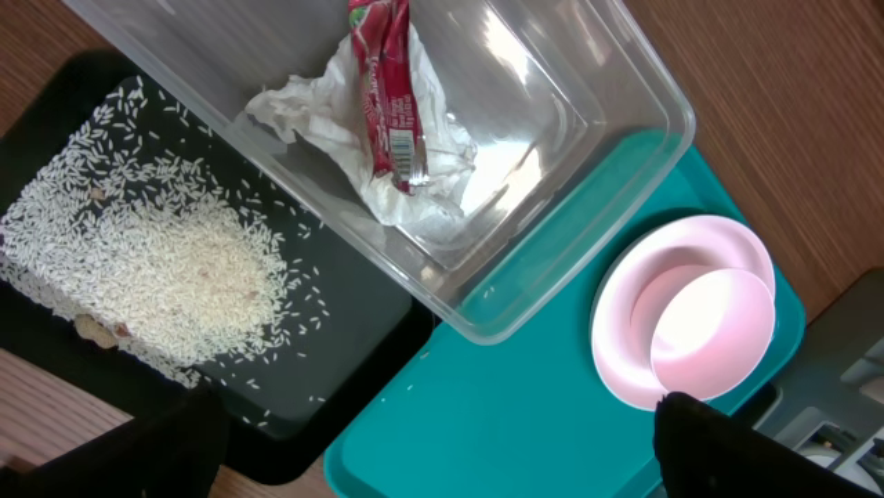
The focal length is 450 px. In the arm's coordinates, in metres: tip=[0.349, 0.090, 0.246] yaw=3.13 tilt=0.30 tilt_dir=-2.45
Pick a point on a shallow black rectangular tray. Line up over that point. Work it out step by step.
Shallow black rectangular tray: at (271, 455)
Spot straight below the gripper: (366, 216)
Gap right in the image ~ -0.081 m
Gap up in the image ~ -0.194 m
Image right, in the arm's axes = (cos(yaw), sin(yaw)) = (cos(3.13), sin(3.13)) = (-1.000, 0.012)
Image up, in the arm's axes = (-sin(yaw), cos(yaw)) = (-0.012, -1.000)
Move = gap right * image right + gap up * image up = -0.081 * (-1.000, 0.012) + (-0.194) * (-0.012, -1.000) = (0.083, 0.193) m
Goal = tip + move = (0.349, 0.090) + (0.083, 0.193) = (0.432, 0.283) m
Length of the move = sqrt(0.083**2 + 0.193**2) = 0.210 m
Lined up before the move (within 0.02 m)? 0.210 >= 0.02, so no
